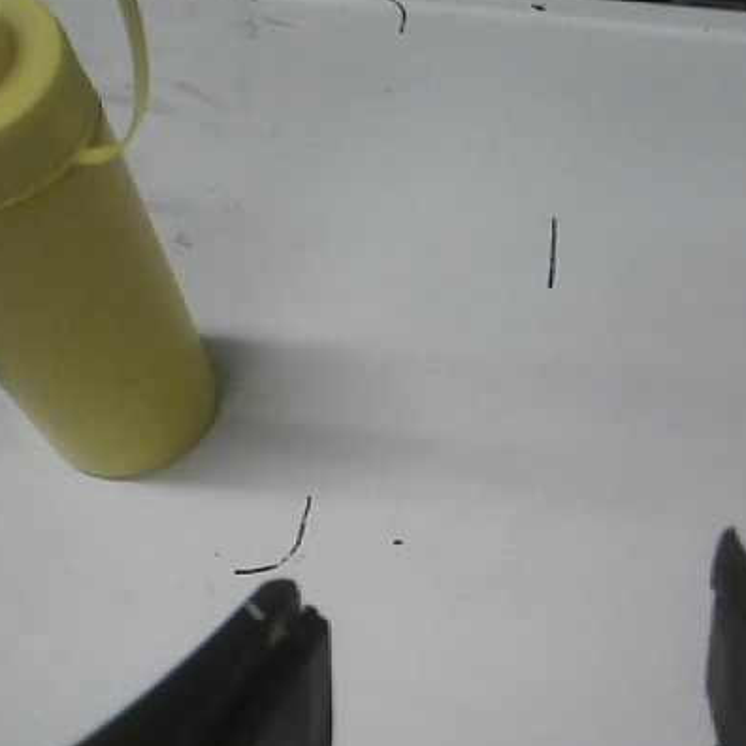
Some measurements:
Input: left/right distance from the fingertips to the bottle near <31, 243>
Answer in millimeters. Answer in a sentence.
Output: To line the gripper up with the bottle near <31, 243>, it needs to move 116mm to the left.
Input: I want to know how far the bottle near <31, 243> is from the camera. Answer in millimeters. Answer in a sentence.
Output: From where the picture was taken, the bottle near <31, 243> is about 227mm away.
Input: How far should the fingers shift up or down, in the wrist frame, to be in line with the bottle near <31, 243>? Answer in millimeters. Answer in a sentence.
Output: For the arm to point straight at the bottle near <31, 243>, its up/down shift in the gripper's own frame is 24mm up.
